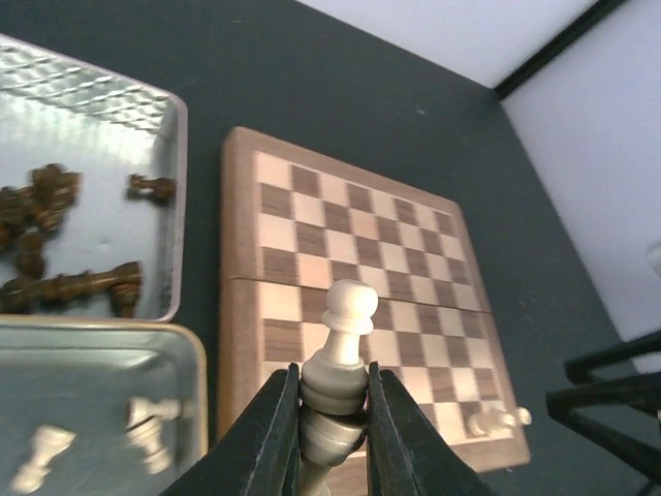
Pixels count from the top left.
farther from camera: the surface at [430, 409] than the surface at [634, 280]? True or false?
false
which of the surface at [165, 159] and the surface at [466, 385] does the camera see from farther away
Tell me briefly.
The more distant is the surface at [466, 385].
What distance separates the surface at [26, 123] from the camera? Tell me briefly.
That's 269 millimetres.
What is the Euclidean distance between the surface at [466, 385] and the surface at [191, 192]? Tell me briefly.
Estimated: 290 millimetres.
